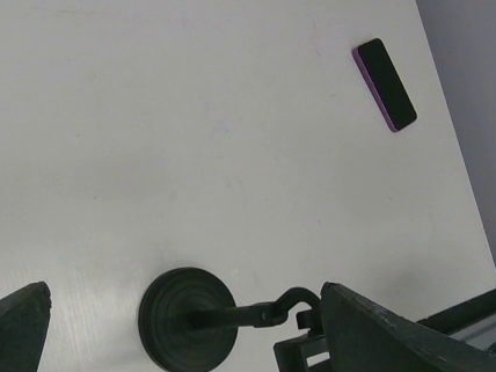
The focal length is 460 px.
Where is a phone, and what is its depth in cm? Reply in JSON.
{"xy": [373, 58], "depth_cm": 70.0}
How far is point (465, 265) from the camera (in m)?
0.727
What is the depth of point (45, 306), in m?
0.147
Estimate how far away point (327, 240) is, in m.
0.594
